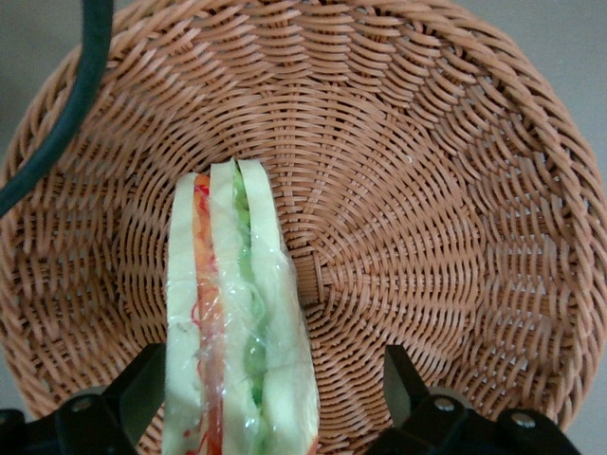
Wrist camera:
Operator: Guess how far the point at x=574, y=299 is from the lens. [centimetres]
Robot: 16.6
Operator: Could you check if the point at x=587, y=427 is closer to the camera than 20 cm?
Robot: no
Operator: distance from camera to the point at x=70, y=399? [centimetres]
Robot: 10.7
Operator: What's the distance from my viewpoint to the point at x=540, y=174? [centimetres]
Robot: 16.8
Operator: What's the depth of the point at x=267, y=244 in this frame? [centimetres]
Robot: 16.1
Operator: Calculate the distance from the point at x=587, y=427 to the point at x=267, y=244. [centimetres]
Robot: 24.7
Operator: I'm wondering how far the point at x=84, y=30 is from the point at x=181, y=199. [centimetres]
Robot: 7.9
